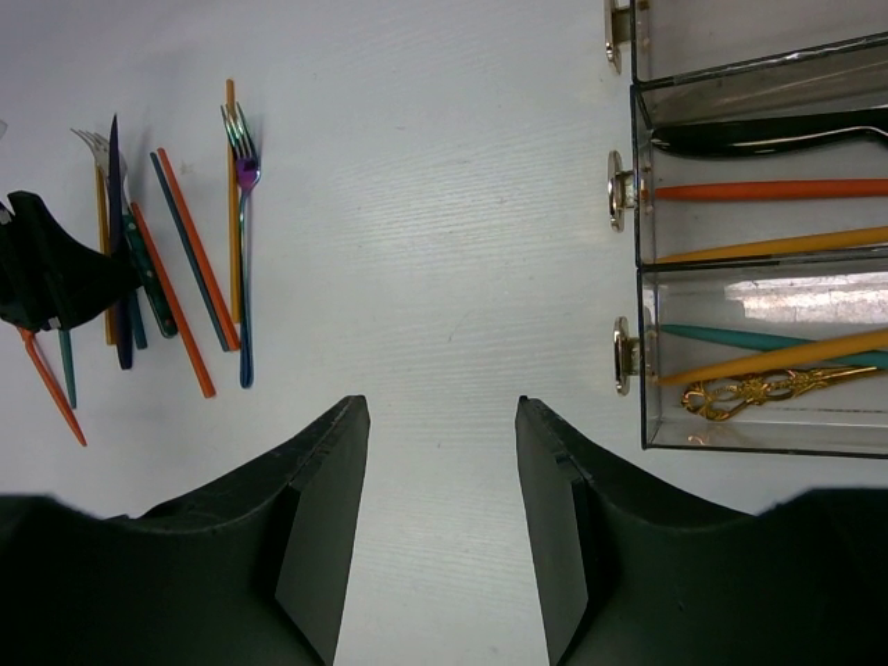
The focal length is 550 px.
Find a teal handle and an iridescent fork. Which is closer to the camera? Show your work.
Teal handle: at (140, 255), depth ≈ 45.8 cm
Iridescent fork: at (247, 167), depth ≈ 41.1 cm
Depths: 41.1 < 45.8
Closer: iridescent fork
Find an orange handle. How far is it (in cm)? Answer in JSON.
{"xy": [189, 343], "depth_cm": 44.2}
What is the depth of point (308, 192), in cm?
38.9
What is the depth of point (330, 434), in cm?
11.0
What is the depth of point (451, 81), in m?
0.339
